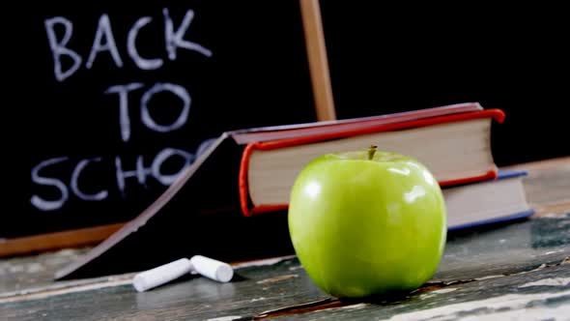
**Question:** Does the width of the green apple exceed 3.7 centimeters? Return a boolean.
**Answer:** True

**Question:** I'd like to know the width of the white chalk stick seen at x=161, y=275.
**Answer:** The white chalk stick seen at x=161, y=275: about 0.9 centimeters.

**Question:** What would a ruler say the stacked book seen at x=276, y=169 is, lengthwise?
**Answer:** That's around 27.1 centimeters.

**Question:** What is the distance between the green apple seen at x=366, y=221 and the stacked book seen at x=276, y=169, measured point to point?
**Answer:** Around 11.7 centimeters, point to point.

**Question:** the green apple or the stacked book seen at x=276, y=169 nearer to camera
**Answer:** the green apple

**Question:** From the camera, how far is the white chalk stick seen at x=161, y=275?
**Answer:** 51.7 centimeters from the camera.

